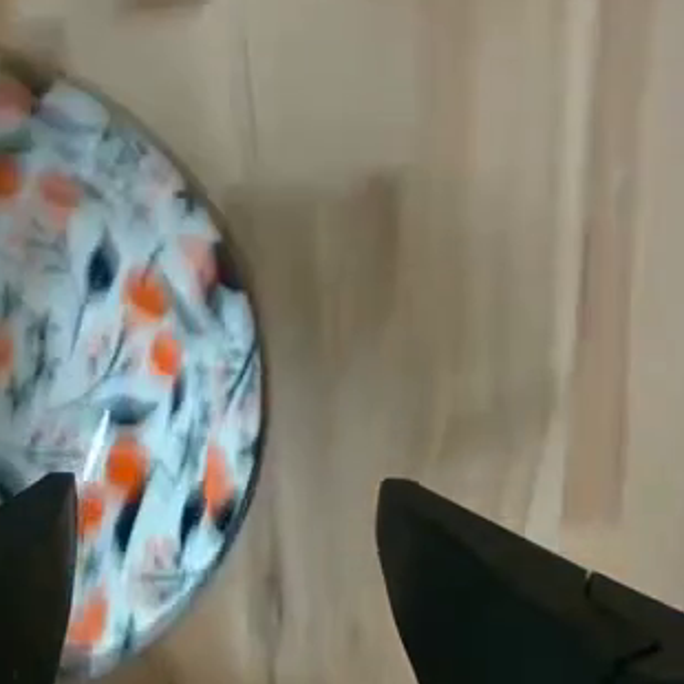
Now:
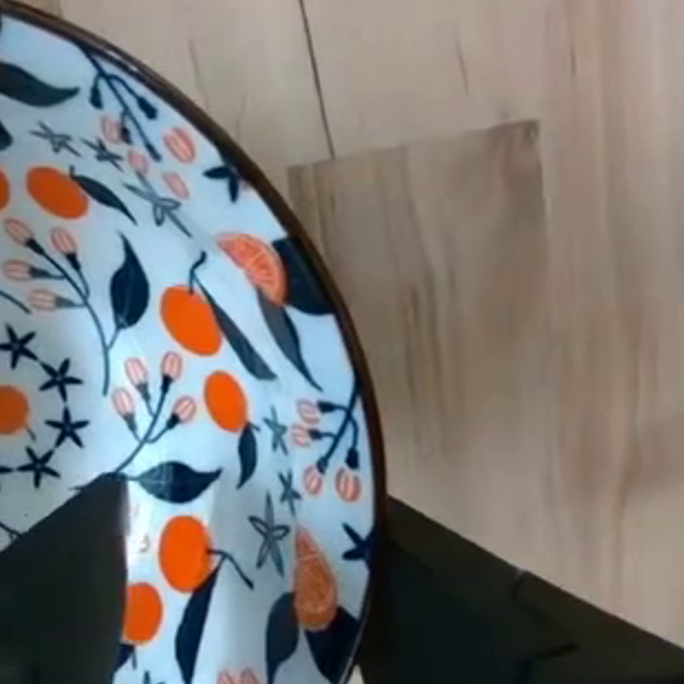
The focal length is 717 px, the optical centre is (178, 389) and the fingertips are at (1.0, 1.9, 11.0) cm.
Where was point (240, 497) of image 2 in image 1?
[171, 420]
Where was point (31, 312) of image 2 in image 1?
[25, 272]
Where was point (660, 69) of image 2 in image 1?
[487, 150]
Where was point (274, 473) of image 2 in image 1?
[198, 402]
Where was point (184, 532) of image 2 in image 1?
[128, 446]
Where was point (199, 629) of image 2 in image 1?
[135, 513]
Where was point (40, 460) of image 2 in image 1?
[20, 385]
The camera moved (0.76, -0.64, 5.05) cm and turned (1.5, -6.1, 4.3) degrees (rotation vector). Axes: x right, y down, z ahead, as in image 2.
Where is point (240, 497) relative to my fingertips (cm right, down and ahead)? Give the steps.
Same point in image 1: (171, 420)
Lens distortion: small
With the camera's turn undone = (171, 420) rotated by (-1.5, 6.1, -4.3) degrees = (251, 437)
Parallax in y = 437 − 497 = -60 px
Pixels from centre = 437 − 389 = 48 px
Depth = (focal length × move down − pixels from centre × move ahead) ÷ parallax = (717 × (-0.64) − 48 × 5.05) ÷ (-60) = (-458.88 − 242.4) ÷ (-60) = -701.28 ÷ (-60) = 11.7 cm
Right of the camera = (x − centre x) × depth ÷ focal length = (240 − 178) × 11.7 ÷ 717 = 1.0 cm
Down from the camera = (y − centre y) × depth ÷ focal length = (497 − 389) × 11.7 ÷ 717 = 1.8 cm
Offset = (right, down, depth) − fingertips = (1.0, 1.8, 11.7) − (1.0, 1.9, 11.0) = (0.0, -0.1, 0.7) cm
Would closing now pinch that exact spot? maybe
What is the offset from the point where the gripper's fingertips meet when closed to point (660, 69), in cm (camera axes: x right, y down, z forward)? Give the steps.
Same point in image 1: (487, 150)
Lens distortion: small
With the camera's turn undone = (487, 150) rotated by (-1.5, 6.1, -4.3) degrees = (559, 132)
Parallax in x = 559 − 660 = -101 px
Pixels from centre = 559 − 178 = 381 px
Depth = (focal length × move right − pixels from centre × move ahead) ÷ parallax = (717 × 0.76 − 381 × 5.05) ÷ (-101) = (544.92 − 1924.05) ÷ (-101) = -1379.13 ÷ (-101) = 13.7 cm
Right of the camera ≈ 9.4 cm
Down from the camera ≈ -6.2 cm
Offset = (right, down, depth) − fingertips = (9.4, -6.2, 13.7) − (1.0, 1.9, 11.0) = (8.4, -8.1, 2.7) cm
Would closing now pinch that exact spot? no
